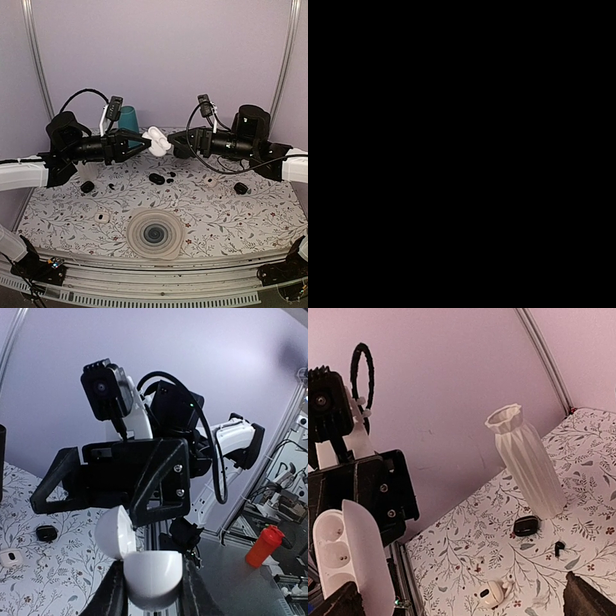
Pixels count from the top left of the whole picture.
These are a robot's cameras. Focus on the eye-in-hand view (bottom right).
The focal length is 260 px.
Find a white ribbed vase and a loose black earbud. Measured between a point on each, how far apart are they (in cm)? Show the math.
White ribbed vase: at (527, 464), depth ~ 44.8 cm
Loose black earbud: at (559, 548), depth ~ 43.9 cm
Gap across the image ~ 16.7 cm
Depth gap = 44.8 - 43.9 = 0.9 cm
Distance = sqrt(gap across the image**2 + depth gap**2) = sqrt(16.7**2 + 0.9**2) = 16.7 cm
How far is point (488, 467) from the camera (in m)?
0.820
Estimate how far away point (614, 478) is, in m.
0.489
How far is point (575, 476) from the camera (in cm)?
56.6
